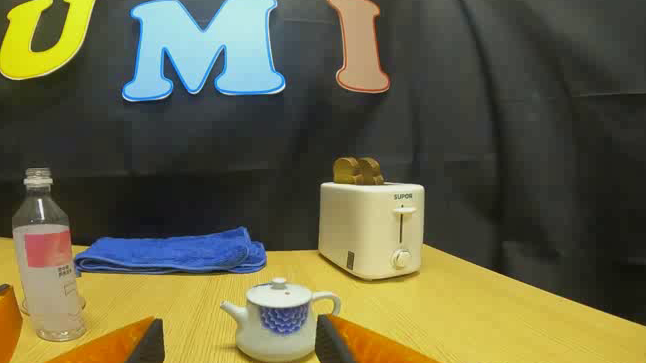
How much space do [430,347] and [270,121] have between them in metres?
0.553

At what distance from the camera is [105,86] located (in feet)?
1.776

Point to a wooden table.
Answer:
(496, 328)

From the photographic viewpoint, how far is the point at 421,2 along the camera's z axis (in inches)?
31.16

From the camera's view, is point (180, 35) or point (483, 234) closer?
point (180, 35)

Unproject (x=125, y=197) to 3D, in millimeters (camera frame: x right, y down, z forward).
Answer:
(-408, 38, 574)

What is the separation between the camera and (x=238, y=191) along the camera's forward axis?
0.644 meters

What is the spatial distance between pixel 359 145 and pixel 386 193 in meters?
0.277

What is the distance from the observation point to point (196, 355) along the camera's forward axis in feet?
0.829

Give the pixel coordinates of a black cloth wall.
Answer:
(546, 117)

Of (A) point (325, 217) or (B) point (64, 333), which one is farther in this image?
(A) point (325, 217)

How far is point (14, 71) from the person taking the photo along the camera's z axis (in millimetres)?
440

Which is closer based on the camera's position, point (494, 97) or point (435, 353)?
point (435, 353)

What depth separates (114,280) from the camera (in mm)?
410

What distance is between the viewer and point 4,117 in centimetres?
44.8

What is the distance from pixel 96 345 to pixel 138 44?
0.705 metres

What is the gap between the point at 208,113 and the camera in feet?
2.021

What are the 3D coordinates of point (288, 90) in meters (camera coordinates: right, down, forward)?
(-0.068, -0.224, 0.670)

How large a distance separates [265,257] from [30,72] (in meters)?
0.716
